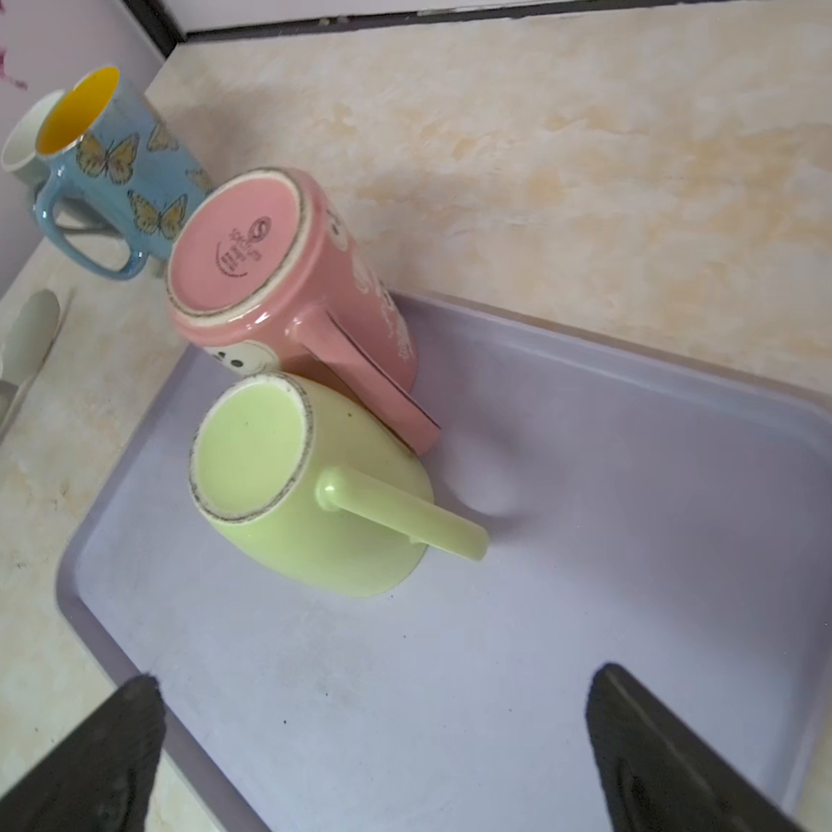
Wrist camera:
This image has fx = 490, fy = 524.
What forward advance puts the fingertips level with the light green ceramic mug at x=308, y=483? About 3.4 inches.
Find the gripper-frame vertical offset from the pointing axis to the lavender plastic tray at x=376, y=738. 5.3 inches down.
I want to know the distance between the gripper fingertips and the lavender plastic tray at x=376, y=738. About 6.1 inches.
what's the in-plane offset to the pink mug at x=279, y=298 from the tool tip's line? 1.6 inches to the left / 1.6 inches up.
